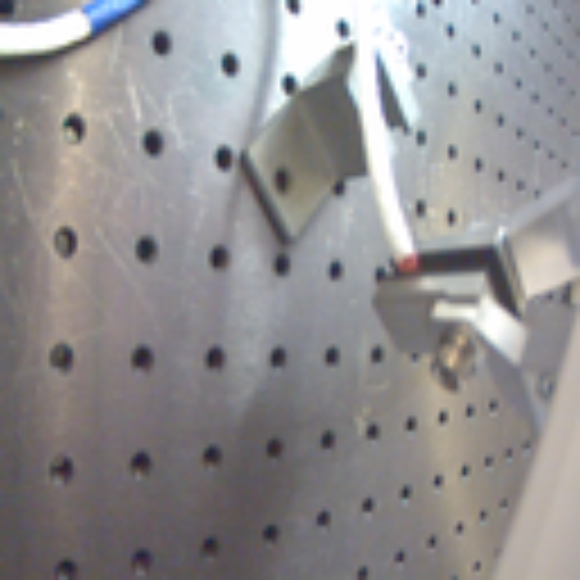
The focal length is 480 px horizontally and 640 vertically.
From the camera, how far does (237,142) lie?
0.519ft

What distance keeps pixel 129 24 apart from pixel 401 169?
4.90 inches

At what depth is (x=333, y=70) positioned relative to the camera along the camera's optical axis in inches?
6.53

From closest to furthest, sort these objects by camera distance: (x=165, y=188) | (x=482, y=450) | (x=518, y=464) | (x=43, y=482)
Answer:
(x=43, y=482)
(x=165, y=188)
(x=482, y=450)
(x=518, y=464)

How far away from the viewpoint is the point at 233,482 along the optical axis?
6.32 inches

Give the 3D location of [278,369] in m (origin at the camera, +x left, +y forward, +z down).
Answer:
(0.006, 0.171, 0.020)

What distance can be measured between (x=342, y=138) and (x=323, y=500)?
0.11 m

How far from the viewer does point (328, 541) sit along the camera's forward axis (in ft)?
0.62

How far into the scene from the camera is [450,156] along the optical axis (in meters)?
0.24

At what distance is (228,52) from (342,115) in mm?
42

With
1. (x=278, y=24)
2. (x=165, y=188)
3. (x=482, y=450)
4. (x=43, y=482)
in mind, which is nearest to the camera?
(x=43, y=482)

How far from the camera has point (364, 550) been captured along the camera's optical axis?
0.657ft

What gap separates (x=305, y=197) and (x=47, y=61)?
0.10m

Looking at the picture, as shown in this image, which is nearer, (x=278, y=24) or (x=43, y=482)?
(x=43, y=482)

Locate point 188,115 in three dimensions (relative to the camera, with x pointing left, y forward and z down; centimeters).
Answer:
(3.4, 14.7, -4.3)

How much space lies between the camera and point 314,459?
0.18m

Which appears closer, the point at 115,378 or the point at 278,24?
the point at 115,378

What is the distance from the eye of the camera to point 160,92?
141 mm

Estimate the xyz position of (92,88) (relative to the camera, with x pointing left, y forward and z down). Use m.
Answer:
(0.060, 0.128, -0.046)

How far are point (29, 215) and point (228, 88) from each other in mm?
73

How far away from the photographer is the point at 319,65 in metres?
0.18

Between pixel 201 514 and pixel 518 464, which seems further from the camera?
pixel 518 464
